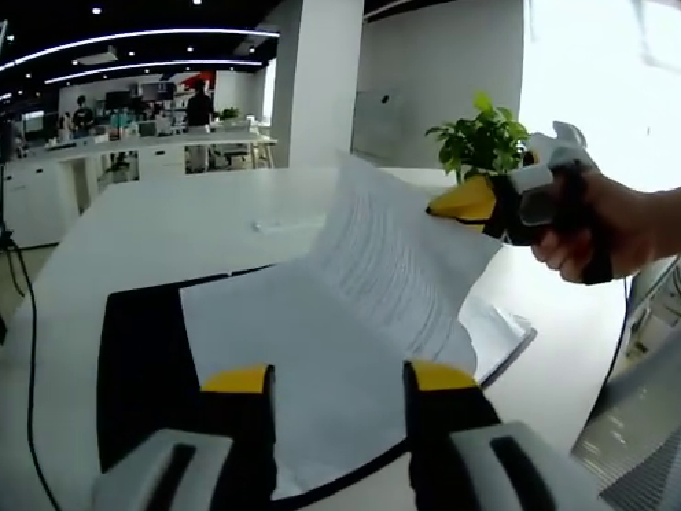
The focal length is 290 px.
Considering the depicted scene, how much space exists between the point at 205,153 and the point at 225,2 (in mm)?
2473

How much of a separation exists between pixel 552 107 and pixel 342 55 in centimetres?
215.2

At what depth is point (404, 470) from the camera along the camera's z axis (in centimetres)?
17.3

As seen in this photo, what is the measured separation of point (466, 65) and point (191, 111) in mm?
3922

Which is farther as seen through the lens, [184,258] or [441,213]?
[184,258]

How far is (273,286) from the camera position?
37.5 cm

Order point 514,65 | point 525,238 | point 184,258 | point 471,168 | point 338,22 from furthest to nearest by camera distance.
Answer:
point 338,22 > point 514,65 > point 471,168 > point 184,258 > point 525,238

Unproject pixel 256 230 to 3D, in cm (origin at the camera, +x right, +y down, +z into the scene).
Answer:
(-16.6, -4.9, 55.1)

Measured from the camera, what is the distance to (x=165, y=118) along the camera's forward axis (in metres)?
3.47

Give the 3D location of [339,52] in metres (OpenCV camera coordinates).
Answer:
(-0.005, -2.104, 2.488)

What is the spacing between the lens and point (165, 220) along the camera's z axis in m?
0.55

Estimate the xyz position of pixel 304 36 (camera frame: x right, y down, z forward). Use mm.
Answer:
(-360, -2139, 2233)

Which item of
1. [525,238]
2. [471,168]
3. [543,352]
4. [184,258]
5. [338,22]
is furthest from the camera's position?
[338,22]

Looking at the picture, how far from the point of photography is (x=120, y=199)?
0.65 metres

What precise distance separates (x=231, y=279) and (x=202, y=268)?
6.3cm

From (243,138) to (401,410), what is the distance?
2767 millimetres

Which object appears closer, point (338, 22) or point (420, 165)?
point (338, 22)

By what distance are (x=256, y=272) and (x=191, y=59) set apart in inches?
278.23

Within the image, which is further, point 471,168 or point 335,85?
point 335,85

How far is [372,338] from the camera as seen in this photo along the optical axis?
296 mm

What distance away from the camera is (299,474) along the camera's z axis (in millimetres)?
164

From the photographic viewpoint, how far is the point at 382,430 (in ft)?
0.66

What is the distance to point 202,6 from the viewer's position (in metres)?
2.78
